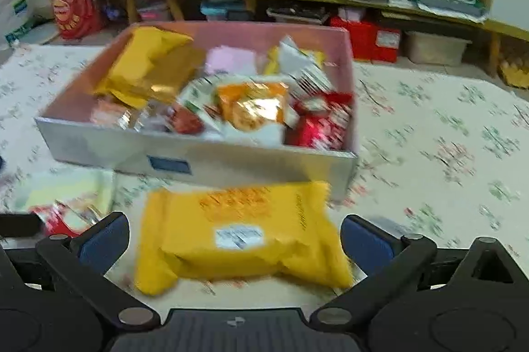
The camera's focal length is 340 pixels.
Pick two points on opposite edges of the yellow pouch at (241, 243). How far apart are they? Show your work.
Physical size ≈ 4.9 cm
Edges: (240, 188), (243, 277)
Size in pixels = √((243 − 240)² + (277 − 188)²) = 89 px
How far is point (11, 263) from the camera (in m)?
0.065
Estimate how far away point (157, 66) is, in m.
0.297
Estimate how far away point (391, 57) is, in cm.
96.7
